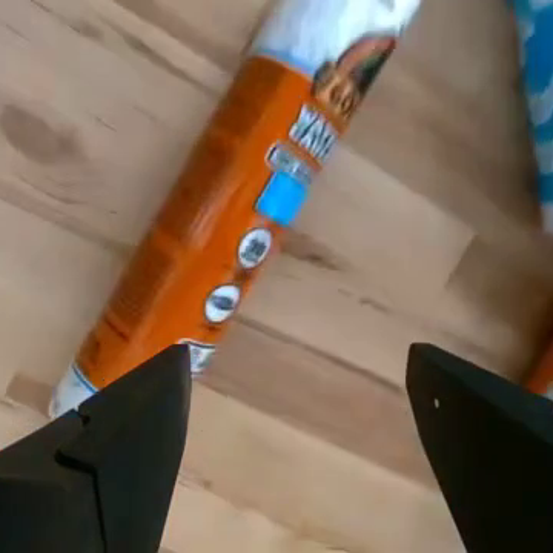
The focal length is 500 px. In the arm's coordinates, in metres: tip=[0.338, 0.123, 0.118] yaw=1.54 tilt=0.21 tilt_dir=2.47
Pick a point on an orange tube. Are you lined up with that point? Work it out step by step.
Orange tube: at (220, 231)
Spot straight below the gripper: (260, 282)
Error right in the picture ≈ -0.016 m
Error up in the picture ≈ 0.022 m
Picture right, in the arm's axes = (cos(yaw), sin(yaw)) = (cos(1.54), sin(1.54)) = (0.031, 1.000)
Picture up, in the arm's axes = (-sin(yaw), cos(yaw)) = (-1.000, 0.031)
Move = error right * picture right + error up * picture up = -0.016 * (0.031, 1.000) + 0.022 * (-1.000, 0.031) = (-0.022, -0.015) m
New position = tip + move = (0.338, 0.123) + (-0.022, -0.015) = (0.316, 0.108) m
Length of the move = sqrt((-0.022)^2 + (-0.015)^2) = 0.027 m
Lined up (within 0.02 m)? 0.027 >= 0.02, so no
